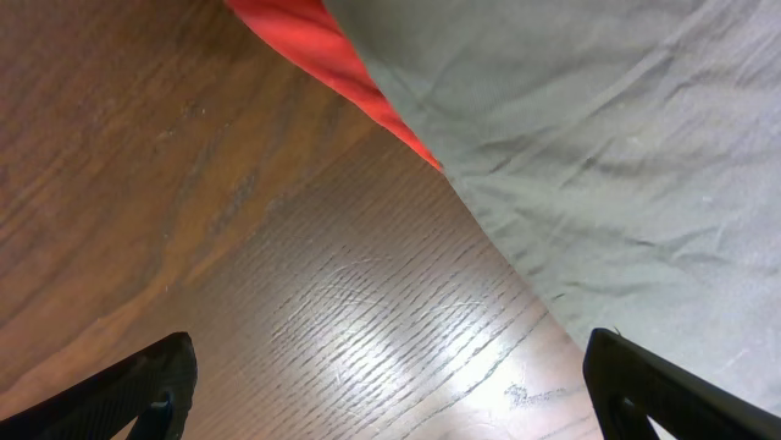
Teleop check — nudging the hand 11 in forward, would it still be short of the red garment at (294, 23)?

No

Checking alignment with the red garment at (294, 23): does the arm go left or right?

From what I can see, left.

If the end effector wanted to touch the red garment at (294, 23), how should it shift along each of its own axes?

You'd move 4.3 cm left, 7.7 cm up and 13.1 cm forward.

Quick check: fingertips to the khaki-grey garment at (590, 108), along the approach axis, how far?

The khaki-grey garment at (590, 108) is 12.7 cm ahead.

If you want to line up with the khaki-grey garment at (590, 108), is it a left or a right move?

Looks like right.

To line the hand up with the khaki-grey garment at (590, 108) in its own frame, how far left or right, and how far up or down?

You'd move 9.9 cm right and 4.0 cm up.

